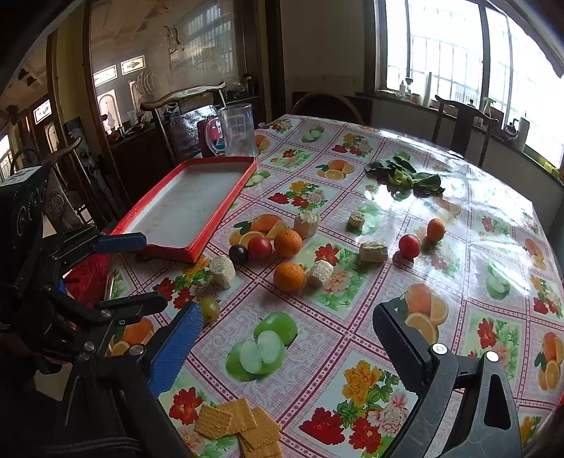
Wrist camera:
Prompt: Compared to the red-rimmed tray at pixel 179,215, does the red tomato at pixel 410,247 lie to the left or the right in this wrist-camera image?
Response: right

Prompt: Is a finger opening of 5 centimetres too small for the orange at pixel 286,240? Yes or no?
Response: No.

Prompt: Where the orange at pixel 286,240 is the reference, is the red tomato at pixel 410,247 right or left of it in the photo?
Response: right

